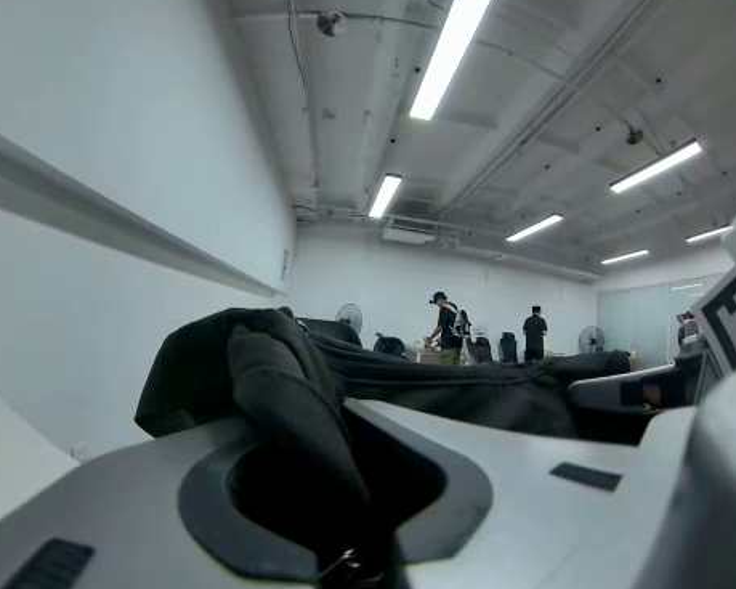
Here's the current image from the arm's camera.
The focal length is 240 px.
The distance between the lens and the spot at [287, 154] is 2.6 m.
Between the spot at [408, 198] and the spot at [382, 284], the more distant from the lens is the spot at [382, 284].
The range from the camera to the spot at [440, 270] is 5.0 m.
The camera's distance to the spot at [303, 87] comes out to 1.5 m.
The spot at [448, 106] and the spot at [403, 190] differ in depth, and the closer of them is the spot at [448, 106].
